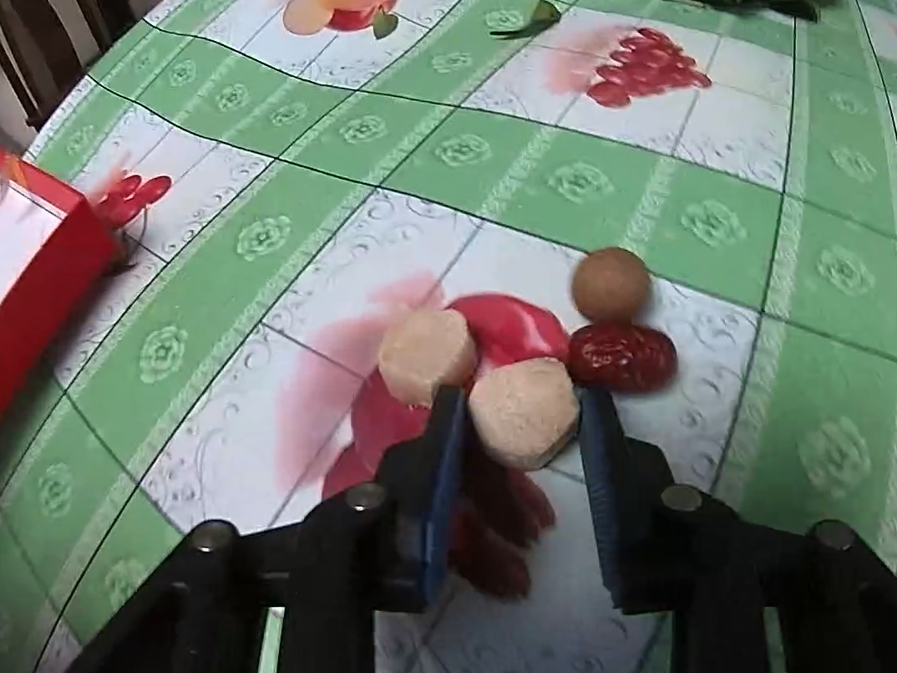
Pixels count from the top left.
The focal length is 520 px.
The depth of the tan chunk seen at <522, 407> is 4.4 inches.
Measured along its longest side, the dark red date is about 1.1 inches.
The width across the dark red date works out to 0.7 inches.
The tan chunk seen at <522, 407> measures 0.9 inches across.
